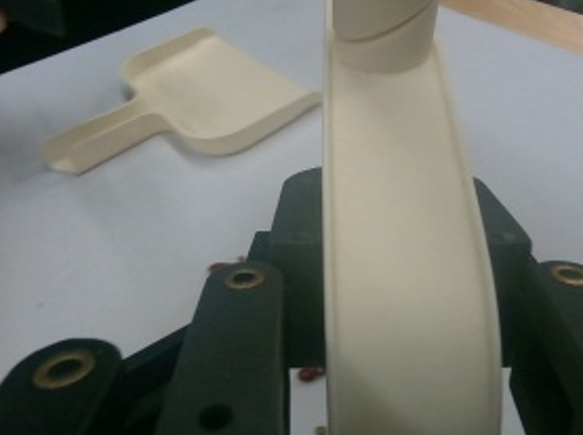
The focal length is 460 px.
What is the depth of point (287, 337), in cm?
7.0
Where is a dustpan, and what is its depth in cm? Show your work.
Location: (211, 97)
Edge pixels: (48, 162), (269, 68)
Span in the image = √((269 - 48)² + (162 - 68)²) = 240 px
Physical span ≈ 18.5 cm
Distance from the camera = focal length · physical span / span in the image = 460 · 18.5 / 240 = 35.5 cm
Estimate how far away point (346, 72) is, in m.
0.10
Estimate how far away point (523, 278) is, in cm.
7.8
